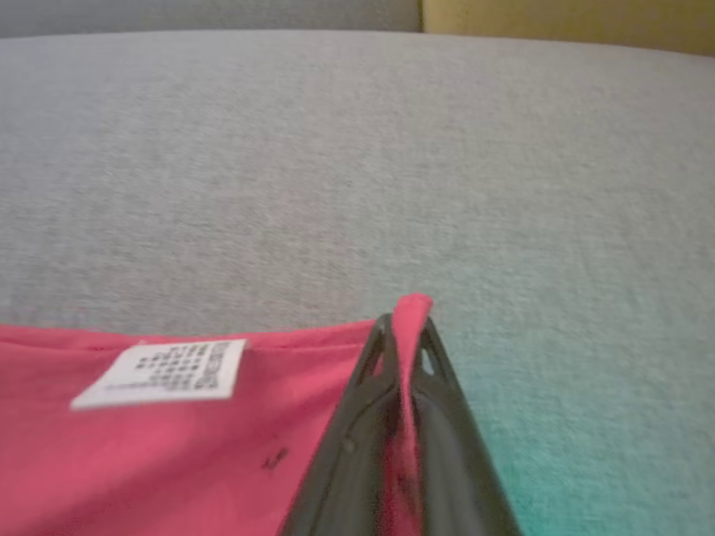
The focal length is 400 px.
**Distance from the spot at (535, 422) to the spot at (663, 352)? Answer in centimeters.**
5.3 centimeters.

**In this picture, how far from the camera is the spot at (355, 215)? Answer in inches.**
6.1 inches.

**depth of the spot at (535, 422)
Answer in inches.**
4.4 inches.

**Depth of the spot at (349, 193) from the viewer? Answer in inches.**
6.3 inches.

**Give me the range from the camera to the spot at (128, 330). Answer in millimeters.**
133 millimeters.

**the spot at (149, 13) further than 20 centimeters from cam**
Yes.

